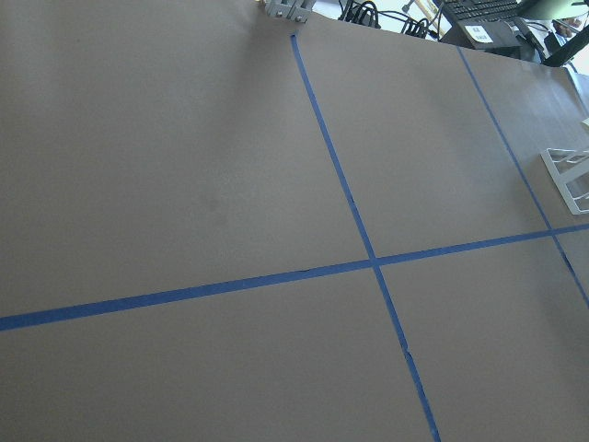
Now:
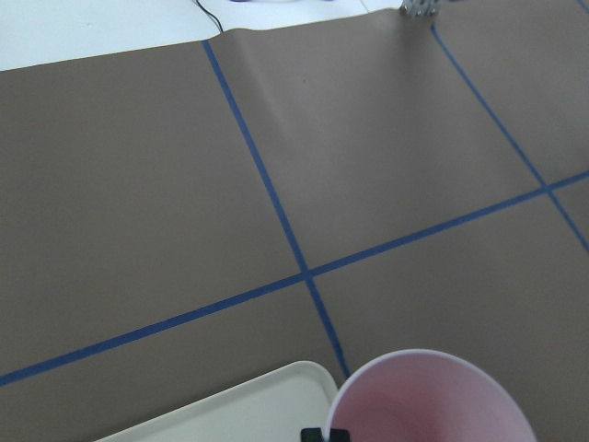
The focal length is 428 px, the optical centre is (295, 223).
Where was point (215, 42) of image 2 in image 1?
out of view
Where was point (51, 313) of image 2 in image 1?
out of view
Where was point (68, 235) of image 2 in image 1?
out of view
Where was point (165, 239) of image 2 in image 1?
out of view
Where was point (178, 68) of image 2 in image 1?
out of view
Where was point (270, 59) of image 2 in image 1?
out of view
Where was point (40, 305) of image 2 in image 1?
out of view
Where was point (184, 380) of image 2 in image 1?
out of view
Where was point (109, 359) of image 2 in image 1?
out of view
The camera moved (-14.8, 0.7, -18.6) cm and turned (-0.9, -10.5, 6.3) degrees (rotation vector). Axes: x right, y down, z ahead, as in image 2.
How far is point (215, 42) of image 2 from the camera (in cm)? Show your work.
Match in image 1: out of view, so can't triangulate
Depth by eye ≈ 67.9 cm
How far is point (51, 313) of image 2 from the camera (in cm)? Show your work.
Match in image 1: out of view, so can't triangulate
Depth by eye ≈ 44.5 cm
